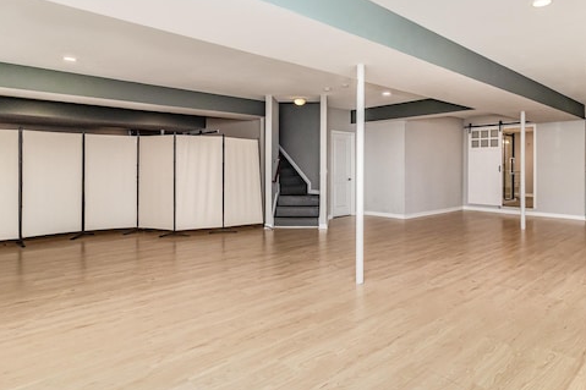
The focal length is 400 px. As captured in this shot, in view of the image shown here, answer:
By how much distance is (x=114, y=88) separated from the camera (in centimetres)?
651

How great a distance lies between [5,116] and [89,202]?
198 cm

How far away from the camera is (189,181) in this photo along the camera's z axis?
7393mm

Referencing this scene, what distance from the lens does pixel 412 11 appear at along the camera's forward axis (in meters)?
3.48

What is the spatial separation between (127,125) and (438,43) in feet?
20.9

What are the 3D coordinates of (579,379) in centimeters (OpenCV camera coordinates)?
(165, 106, 230)

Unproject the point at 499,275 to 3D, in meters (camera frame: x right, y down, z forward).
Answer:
(2.32, 0.90, 4.48)

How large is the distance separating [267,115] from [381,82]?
11.3ft

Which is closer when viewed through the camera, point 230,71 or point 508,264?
point 508,264

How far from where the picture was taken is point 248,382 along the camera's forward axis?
2.37 meters

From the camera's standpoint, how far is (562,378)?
232 cm

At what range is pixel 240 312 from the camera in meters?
3.47

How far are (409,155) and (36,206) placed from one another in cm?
751

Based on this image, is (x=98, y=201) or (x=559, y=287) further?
(x=98, y=201)

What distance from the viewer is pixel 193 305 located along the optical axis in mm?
3676

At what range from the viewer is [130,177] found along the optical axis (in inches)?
301

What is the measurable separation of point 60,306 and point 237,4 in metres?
2.99

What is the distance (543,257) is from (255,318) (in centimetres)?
419

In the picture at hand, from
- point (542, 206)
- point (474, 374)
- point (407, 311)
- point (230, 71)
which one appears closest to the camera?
point (474, 374)

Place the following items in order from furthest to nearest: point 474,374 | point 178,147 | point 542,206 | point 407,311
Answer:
point 542,206 → point 178,147 → point 407,311 → point 474,374

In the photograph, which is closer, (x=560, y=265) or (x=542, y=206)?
(x=560, y=265)

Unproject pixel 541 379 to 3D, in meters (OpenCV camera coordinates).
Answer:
(1.43, 1.06, 2.31)

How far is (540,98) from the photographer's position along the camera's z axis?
6.41 metres
